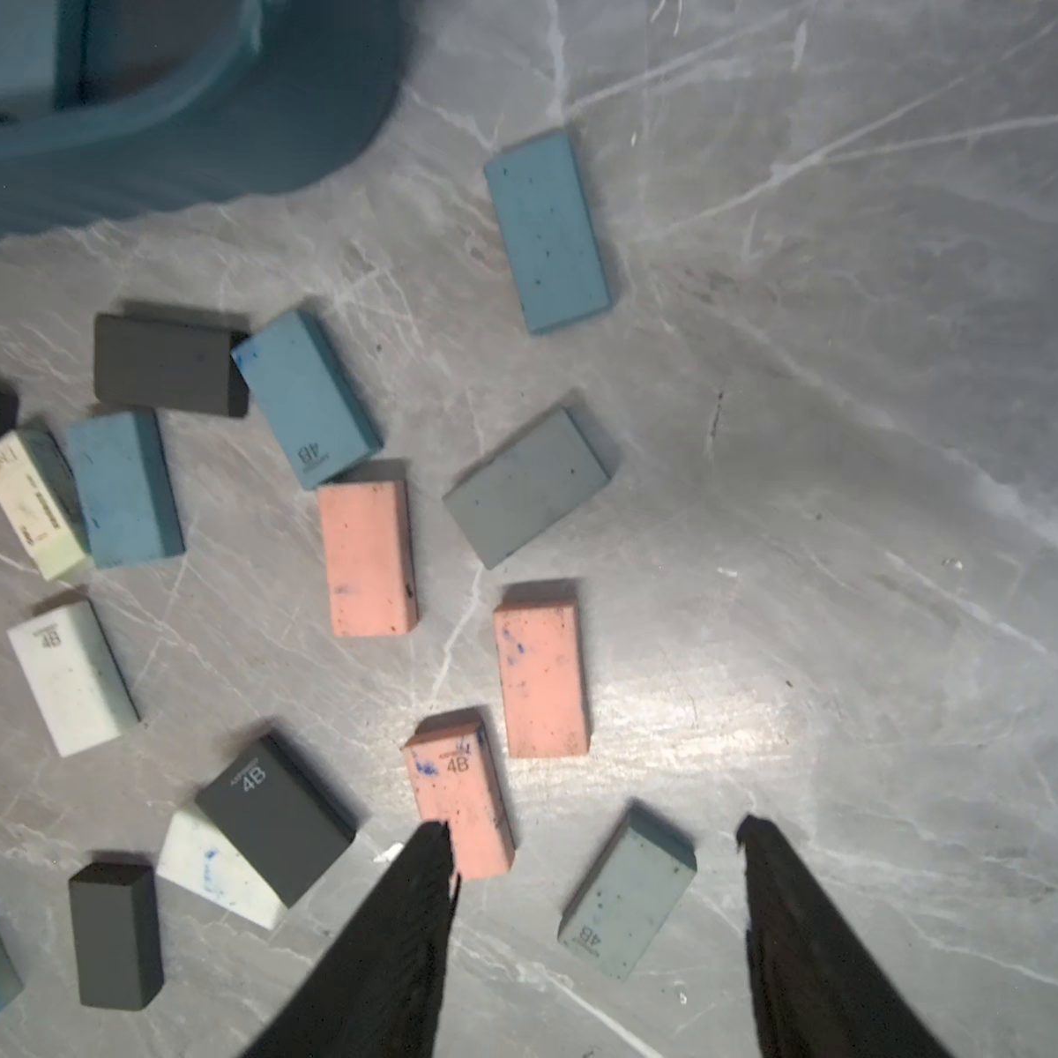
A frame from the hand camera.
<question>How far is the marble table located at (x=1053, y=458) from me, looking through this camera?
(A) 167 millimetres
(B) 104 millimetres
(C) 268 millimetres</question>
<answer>A</answer>
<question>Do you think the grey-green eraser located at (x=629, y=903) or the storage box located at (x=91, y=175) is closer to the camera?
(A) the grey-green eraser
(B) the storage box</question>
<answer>B</answer>
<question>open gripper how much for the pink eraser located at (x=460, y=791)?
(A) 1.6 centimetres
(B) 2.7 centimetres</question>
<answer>B</answer>
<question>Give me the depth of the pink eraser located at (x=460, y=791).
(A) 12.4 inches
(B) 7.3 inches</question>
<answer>B</answer>
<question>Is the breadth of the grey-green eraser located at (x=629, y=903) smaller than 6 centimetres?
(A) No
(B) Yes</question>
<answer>B</answer>
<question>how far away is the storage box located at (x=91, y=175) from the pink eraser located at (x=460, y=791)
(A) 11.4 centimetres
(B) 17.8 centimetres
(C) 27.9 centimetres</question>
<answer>B</answer>
